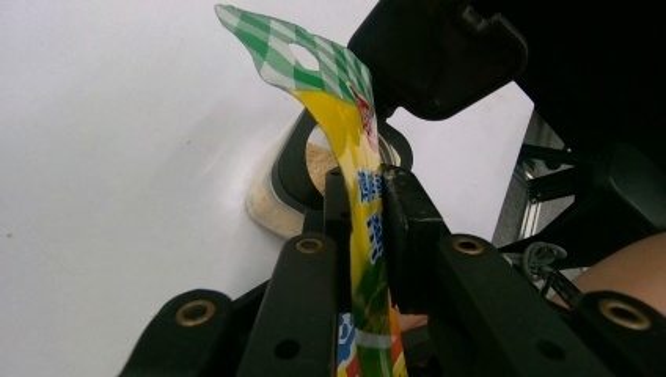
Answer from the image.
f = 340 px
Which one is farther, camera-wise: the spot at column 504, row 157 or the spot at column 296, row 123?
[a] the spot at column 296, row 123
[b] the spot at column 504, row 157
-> b
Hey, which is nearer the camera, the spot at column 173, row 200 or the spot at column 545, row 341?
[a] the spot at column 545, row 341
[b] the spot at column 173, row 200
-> a
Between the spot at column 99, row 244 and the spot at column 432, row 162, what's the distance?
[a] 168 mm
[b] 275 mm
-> b
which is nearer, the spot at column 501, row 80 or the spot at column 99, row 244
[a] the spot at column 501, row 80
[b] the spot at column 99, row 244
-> a
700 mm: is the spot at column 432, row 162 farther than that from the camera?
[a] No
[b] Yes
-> a
